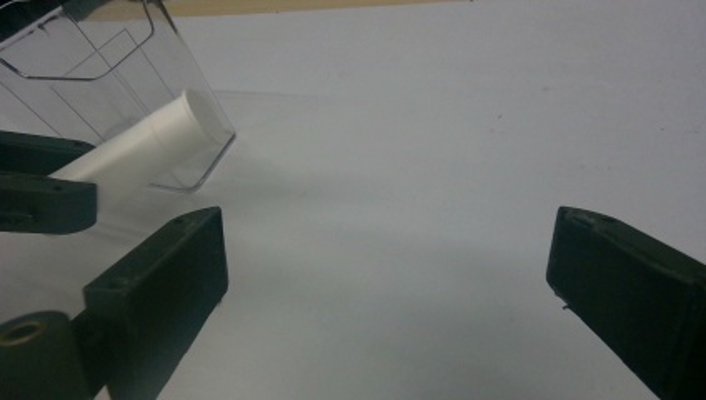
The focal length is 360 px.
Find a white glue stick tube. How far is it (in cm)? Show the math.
Position in the image: (182, 129)
Opposite edges: (97, 184), (214, 111)
Span in pixels = sqrt((214 - 97)^2 + (184 - 111)^2) = 138 px
True span: about 5.6 cm
Distance = focal length * true span / span in pixels = 360 * 5.6 / 138 = 14.6 cm
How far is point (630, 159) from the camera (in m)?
0.187
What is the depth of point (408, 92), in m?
0.257
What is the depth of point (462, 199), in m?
0.192
